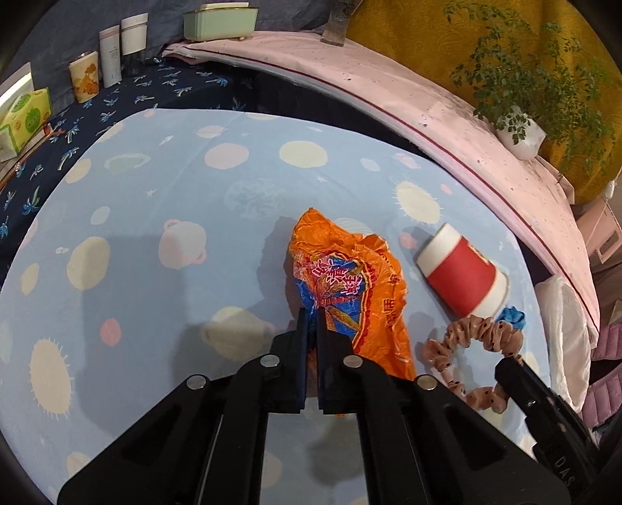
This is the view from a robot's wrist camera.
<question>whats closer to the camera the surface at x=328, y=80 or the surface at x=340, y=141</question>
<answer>The surface at x=340, y=141</answer>
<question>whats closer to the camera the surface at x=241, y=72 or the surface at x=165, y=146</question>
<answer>The surface at x=165, y=146</answer>
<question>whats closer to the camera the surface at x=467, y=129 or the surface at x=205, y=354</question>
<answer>The surface at x=205, y=354</answer>
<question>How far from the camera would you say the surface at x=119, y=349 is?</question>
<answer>11.0 cm</answer>
